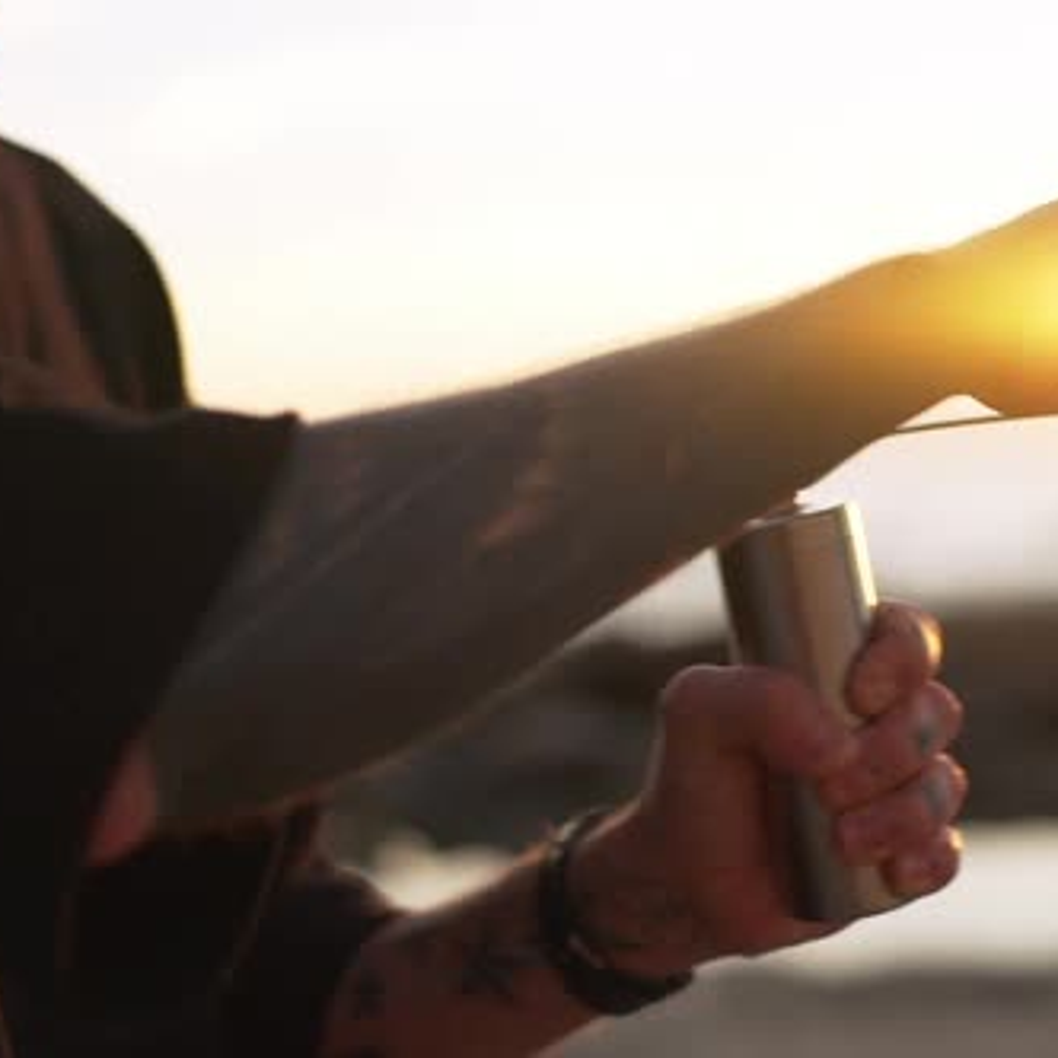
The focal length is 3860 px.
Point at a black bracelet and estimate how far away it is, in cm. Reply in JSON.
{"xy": [575, 941], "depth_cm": 156.4}
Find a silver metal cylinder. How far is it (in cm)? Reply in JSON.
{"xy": [814, 645], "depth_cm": 123.7}
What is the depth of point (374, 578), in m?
1.08
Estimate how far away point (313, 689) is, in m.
1.06
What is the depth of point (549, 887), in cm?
157.4
